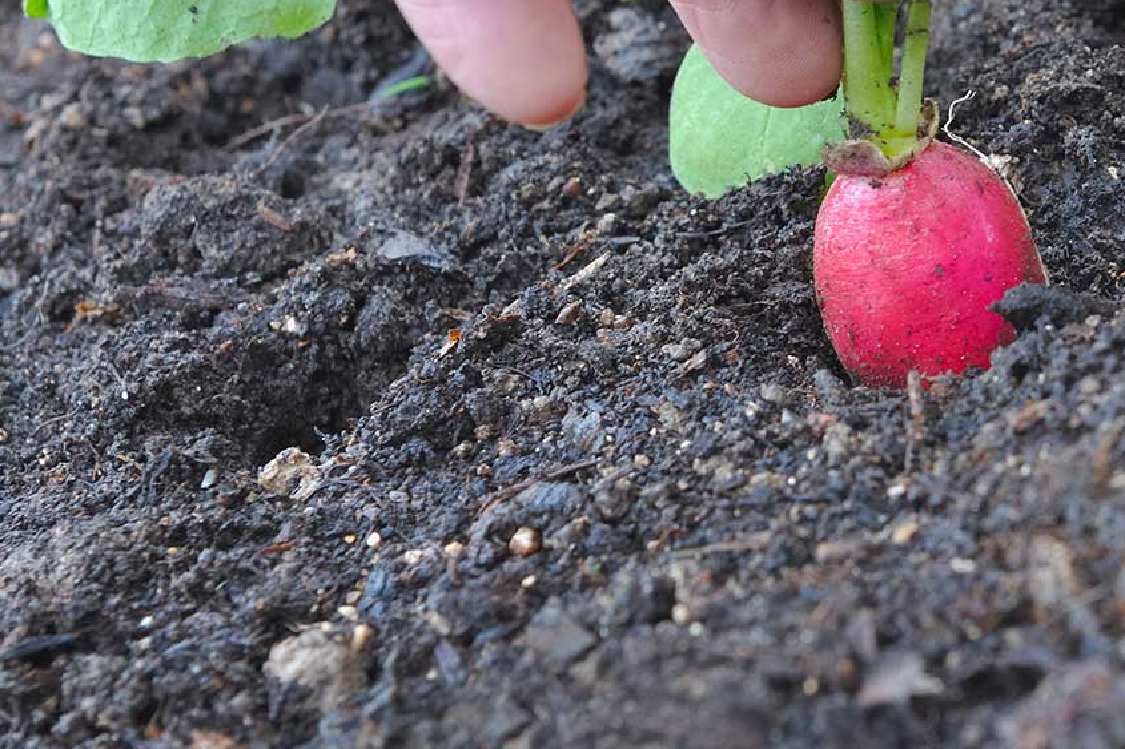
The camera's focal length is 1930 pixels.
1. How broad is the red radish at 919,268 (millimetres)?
about 29 mm
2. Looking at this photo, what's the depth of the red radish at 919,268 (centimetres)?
about 24.6 cm
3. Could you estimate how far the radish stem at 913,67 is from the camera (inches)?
about 9.8 in
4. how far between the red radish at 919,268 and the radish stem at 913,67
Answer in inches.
about 1.0 in
